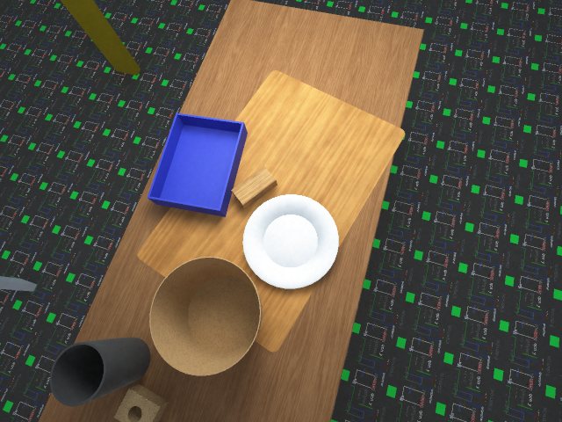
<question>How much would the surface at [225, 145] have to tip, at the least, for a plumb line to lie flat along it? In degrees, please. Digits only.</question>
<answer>90</answer>
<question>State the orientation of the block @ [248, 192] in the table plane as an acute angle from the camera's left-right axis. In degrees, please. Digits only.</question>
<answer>38</answer>
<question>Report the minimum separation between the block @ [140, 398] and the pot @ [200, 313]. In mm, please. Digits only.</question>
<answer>113</answer>
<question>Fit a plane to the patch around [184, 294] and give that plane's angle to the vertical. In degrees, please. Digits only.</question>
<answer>9</answer>
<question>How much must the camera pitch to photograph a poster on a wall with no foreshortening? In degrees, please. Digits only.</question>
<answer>72</answer>
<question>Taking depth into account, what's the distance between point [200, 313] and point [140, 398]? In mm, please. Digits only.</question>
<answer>189</answer>
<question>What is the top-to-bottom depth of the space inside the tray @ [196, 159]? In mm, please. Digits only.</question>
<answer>45</answer>
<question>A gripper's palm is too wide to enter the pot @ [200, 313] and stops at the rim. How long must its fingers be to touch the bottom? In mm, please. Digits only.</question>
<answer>138</answer>
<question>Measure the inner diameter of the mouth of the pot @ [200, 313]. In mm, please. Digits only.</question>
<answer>197</answer>
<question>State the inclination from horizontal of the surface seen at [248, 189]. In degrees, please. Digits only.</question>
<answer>0</answer>
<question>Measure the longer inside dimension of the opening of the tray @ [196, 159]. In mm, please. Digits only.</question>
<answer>220</answer>
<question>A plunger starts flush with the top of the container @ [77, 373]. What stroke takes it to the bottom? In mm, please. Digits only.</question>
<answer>157</answer>
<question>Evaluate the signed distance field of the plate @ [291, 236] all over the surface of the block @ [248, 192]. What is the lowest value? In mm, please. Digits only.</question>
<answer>20</answer>
